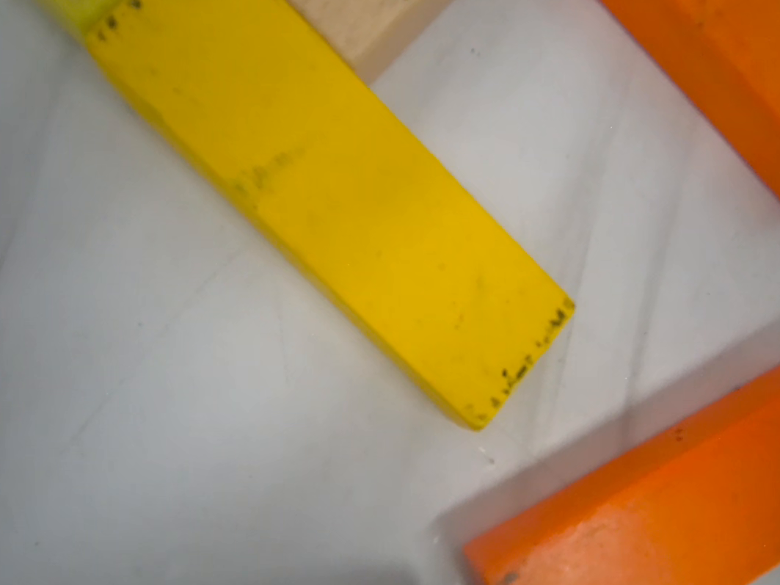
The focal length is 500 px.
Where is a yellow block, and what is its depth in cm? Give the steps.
Pixel: (330, 211)
Opposite edges: (212, 183), (341, 59)
Apparent span = sqrt((341 - 212)^2 + (183 - 59)^2) = 179 px
Actual span: about 3.0 cm
Depth = focal length * actual span / apparent span = 500 * 3.0 / 179 = 8.4 cm
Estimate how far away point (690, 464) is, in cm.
9.5
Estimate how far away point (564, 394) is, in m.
0.10
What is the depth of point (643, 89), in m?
0.11
